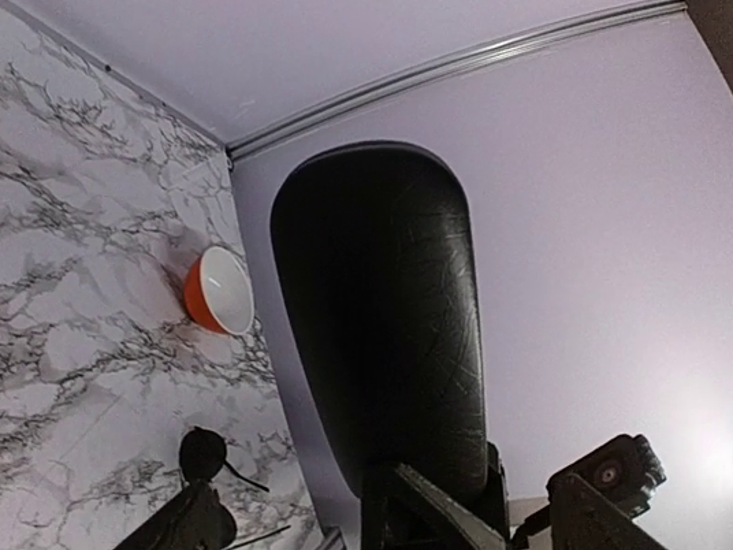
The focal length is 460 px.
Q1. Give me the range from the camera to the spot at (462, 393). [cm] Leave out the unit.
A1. 14.8

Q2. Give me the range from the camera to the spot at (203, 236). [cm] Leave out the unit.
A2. 65.4

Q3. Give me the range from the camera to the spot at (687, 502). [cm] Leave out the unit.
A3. 58.0

